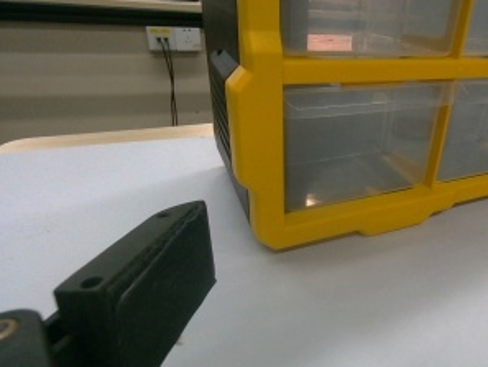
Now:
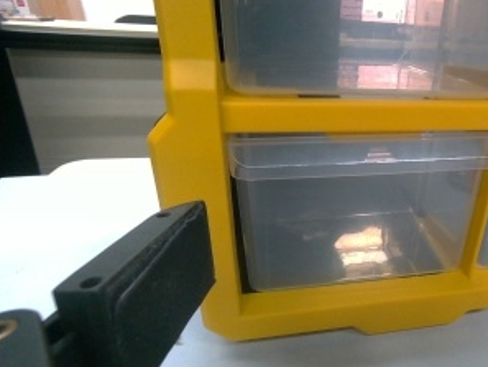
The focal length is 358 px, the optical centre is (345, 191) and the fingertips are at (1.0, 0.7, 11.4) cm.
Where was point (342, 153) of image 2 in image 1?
[355, 98]
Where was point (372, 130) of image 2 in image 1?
[374, 81]
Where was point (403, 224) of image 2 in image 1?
[375, 161]
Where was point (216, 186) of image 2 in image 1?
[276, 123]
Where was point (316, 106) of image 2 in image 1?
[340, 64]
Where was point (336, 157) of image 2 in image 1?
[351, 100]
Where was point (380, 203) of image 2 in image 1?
[359, 147]
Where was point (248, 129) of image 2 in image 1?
[299, 81]
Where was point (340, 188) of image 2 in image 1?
[340, 131]
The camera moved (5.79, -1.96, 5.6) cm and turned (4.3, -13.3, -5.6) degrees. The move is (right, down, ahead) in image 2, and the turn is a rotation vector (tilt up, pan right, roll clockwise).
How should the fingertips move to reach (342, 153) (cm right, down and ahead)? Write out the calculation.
Match in image 1: (355, 98)
Lens distortion: small
With the camera's turn undone = (355, 98) rotated by (-4.3, 13.3, 5.6) degrees = (447, 129)
Shift in x = 447 − 342 = 105 px
Pixels from centre = 447 − 345 = 102 px
Depth = (focal length × move right − pixels from centre × move ahead) / shift = (358 × 5.79 − 102 × 5.6) / 105 = (2072.82 − 571.2) / 105 = 1501.62 / 105 = 14.3 cm
Right of the camera = (x − centre x) × depth / focal length = (342 − 345) × 14.3 / 358 = -0.1 cm
Down from the camera = (y − centre y) × depth / focal length = (153 − 191) × 14.3 / 358 = -1.5 cm
From the fingertips = (right, down, depth) − fingertips = (-0.1, -1.5, 14.3) − (1.0, 0.7, 11.4) = (-1.1, -2.2, 2.9) cm
Between the fingers? no
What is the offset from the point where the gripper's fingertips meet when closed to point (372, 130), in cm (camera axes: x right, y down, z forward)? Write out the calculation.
Match in image 1: (374, 81)
Lens distortion: small
With the camera's turn undone = (374, 81) rotated by (-4.3, 13.3, 5.6) degrees = (469, 113)
Shift in x = 469 − 372 = 97 px
Pixels from centre = 469 − 345 = 124 px
Depth = (focal length × move right − pixels from centre × move ahead) / shift = (358 × 5.79 − 124 × 5.6) / 97 = (2072.82 − 694.4) / 97 = 1378.42 / 97 = 14.2 cm
Right of the camera = (x − centre x) × depth / focal length = (372 − 345) × 14.2 / 358 = 1.1 cm
Down from the camera = (y − centre y) × depth / focal length = (130 − 191) × 14.2 / 358 = -2.4 cm
From the fingertips = (right, down, depth) − fingertips = (1.1, -2.4, 14.2) − (1.0, 0.7, 11.4) = (0.1, -3.1, 2.8) cm
Between the fingers? no
